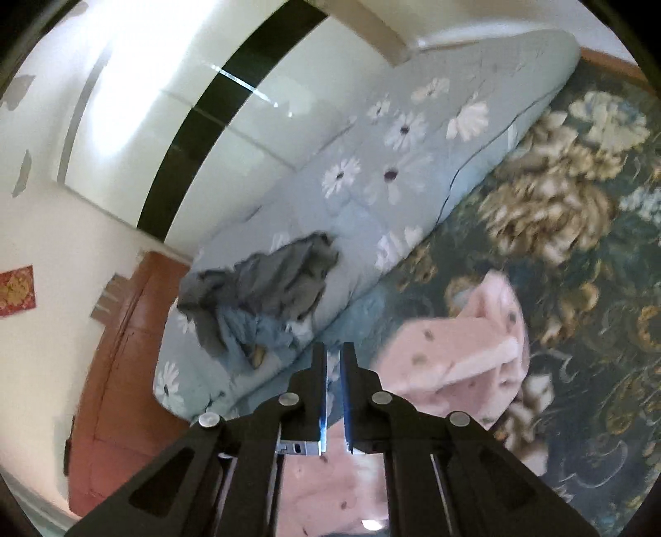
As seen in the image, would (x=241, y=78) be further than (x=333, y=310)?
Yes

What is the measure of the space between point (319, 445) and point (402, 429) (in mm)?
26

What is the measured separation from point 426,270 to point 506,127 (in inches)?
12.88

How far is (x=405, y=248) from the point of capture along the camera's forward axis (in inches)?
18.43

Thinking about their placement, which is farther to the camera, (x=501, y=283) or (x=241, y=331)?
(x=241, y=331)

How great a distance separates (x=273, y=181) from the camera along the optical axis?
164.1 cm

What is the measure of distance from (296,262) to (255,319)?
0.617 feet

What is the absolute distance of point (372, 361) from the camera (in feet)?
1.43

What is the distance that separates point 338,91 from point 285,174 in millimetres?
694

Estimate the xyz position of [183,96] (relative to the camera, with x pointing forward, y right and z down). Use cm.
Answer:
(112.7, -98.5, -125.5)

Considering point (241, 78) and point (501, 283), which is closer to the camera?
point (501, 283)

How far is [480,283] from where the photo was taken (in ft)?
1.08

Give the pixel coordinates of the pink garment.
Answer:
(467, 351)

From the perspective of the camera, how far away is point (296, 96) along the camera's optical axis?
1.30 metres

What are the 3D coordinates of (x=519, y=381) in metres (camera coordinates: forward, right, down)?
(0.217, 0.218, 0.112)

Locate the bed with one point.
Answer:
(578, 231)

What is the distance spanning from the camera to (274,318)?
0.63 meters

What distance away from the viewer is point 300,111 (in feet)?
4.49

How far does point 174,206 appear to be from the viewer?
1605mm
